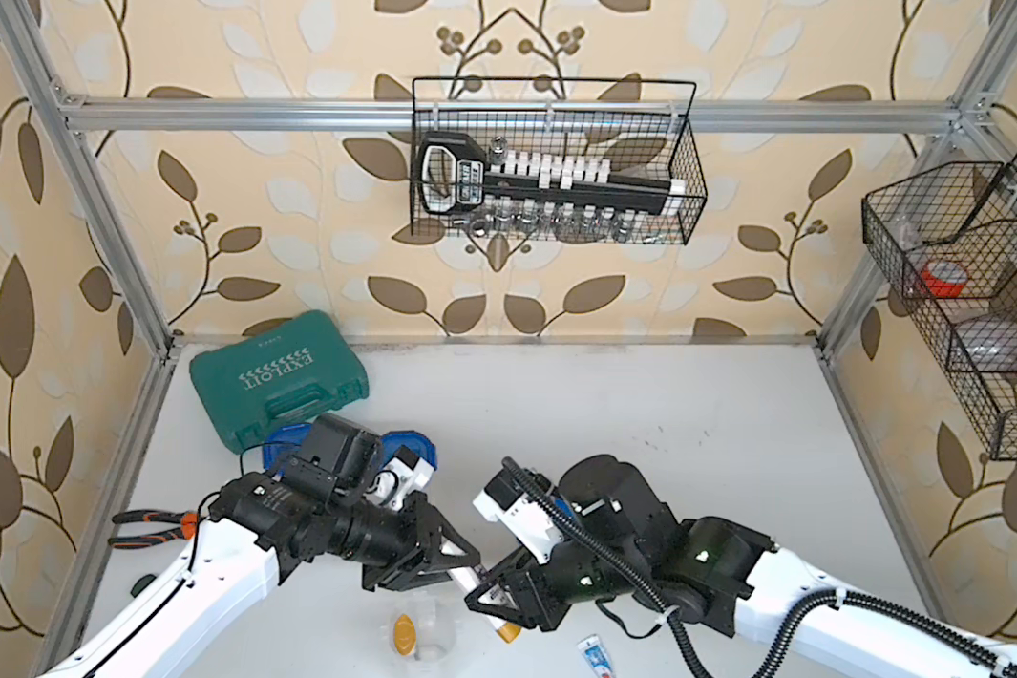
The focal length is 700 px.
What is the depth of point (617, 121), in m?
0.930
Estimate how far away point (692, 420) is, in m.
1.129
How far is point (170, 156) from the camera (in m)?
1.015
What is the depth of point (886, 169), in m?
1.015
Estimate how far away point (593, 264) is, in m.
1.150
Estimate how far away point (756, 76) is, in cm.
91.1
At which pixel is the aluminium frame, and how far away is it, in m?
(77, 125), 0.955 m
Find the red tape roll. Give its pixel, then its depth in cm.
(943, 277), 82.6 cm
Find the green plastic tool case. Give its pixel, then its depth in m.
(243, 391), 1.109 m
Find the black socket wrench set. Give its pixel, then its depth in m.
(492, 181), 0.864 m
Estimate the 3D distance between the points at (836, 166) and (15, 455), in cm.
118.2
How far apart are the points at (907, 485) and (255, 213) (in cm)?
108.6
